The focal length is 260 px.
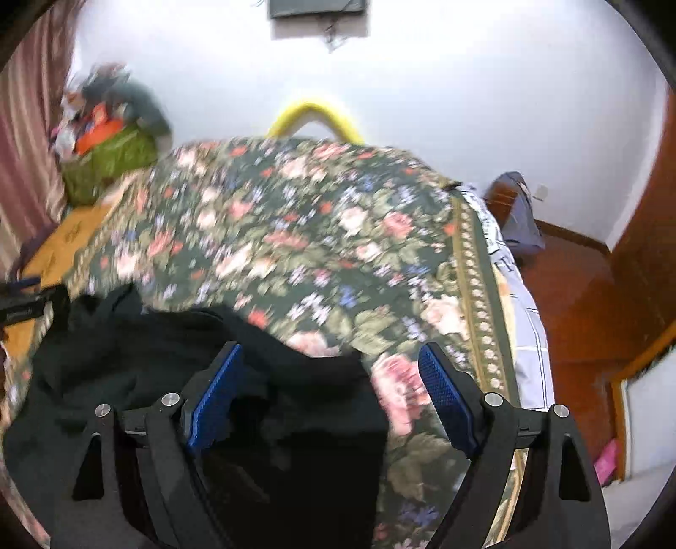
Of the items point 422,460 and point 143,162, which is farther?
point 143,162

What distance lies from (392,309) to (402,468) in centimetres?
12.8

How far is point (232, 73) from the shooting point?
899 mm

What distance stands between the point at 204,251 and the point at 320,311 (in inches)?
8.97

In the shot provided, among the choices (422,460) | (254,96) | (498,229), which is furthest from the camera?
(254,96)

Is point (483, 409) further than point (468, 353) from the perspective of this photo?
No

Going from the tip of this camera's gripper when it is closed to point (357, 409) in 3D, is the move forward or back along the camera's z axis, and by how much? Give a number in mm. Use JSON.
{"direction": "forward", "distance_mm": 22}

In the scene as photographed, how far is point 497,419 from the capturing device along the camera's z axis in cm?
5.7

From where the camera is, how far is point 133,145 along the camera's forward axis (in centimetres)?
100.7

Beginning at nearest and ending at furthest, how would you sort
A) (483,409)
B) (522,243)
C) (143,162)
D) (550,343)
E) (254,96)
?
(483,409), (550,343), (522,243), (254,96), (143,162)

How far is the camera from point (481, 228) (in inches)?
14.85

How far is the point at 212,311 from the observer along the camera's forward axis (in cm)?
18.5

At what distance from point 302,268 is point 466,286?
0.687ft

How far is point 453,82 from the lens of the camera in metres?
0.802

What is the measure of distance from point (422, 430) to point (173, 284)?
305 mm

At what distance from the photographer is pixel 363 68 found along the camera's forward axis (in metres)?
0.846

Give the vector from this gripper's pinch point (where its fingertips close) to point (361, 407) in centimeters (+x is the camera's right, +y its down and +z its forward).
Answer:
(1.9, 4.5, 2.3)

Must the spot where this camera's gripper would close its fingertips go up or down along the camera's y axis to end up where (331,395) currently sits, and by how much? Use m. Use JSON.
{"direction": "down", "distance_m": 0.036}

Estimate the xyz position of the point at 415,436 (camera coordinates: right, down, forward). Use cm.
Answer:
(5.5, 10.2, 14.2)

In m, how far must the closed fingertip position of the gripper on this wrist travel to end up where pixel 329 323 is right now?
0.067

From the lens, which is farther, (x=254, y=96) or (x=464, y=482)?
(x=254, y=96)

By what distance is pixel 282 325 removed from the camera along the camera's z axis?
0.628 ft

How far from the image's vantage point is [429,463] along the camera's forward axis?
125mm

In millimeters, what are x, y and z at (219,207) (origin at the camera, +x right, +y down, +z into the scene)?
(-185, -122, 397)

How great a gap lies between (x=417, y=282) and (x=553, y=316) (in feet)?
3.464

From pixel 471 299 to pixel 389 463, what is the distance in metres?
0.227

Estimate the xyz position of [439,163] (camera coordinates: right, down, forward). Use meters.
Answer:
(0.540, -0.580, 1.122)
